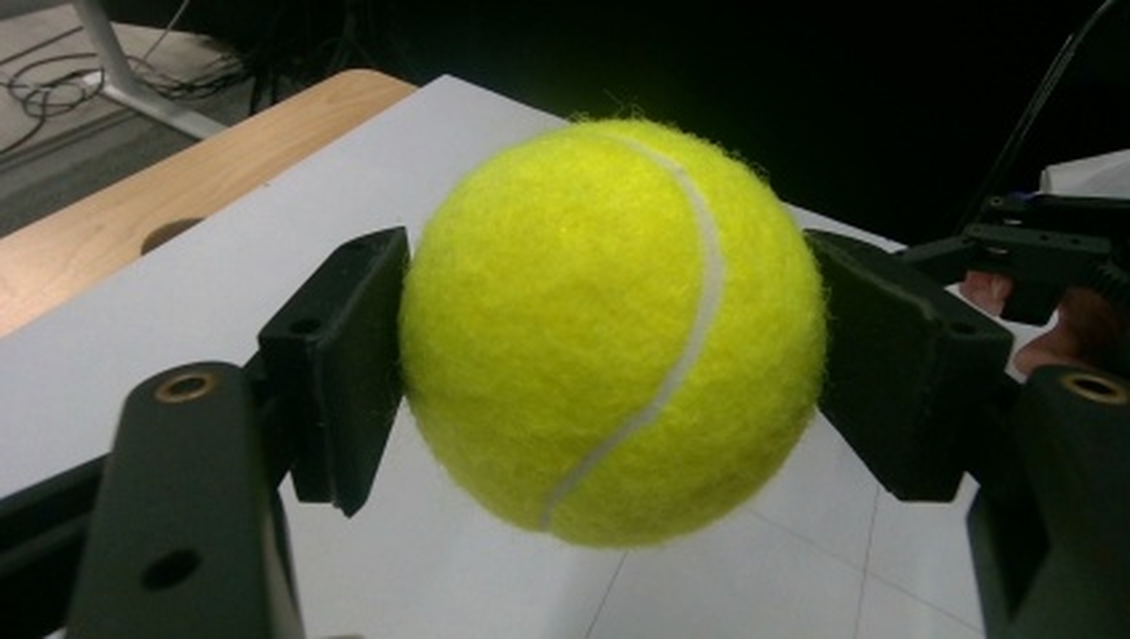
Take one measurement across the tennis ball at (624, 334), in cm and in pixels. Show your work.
Actual span ~ 6.6 cm
Edge pixels: (401, 334), (824, 334)
Span in the image = 824 - 401 = 423 px
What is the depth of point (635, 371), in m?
0.07
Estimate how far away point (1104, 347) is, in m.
0.26
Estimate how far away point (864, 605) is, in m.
0.23
